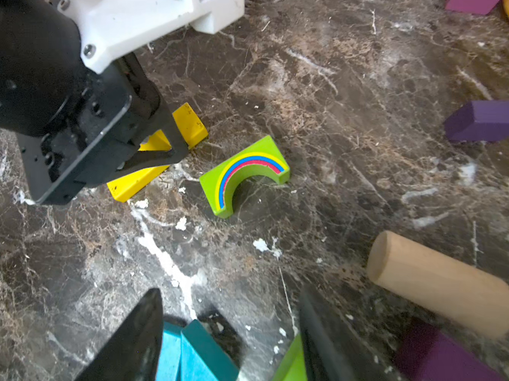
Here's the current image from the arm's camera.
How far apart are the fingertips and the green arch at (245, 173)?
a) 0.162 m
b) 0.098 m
b
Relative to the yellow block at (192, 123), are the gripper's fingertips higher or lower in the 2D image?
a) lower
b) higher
a
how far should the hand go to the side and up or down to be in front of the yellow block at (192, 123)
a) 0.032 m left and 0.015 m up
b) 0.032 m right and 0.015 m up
a
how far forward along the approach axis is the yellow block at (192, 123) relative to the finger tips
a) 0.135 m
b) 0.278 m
a
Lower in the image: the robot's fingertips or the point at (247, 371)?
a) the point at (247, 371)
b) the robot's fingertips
a
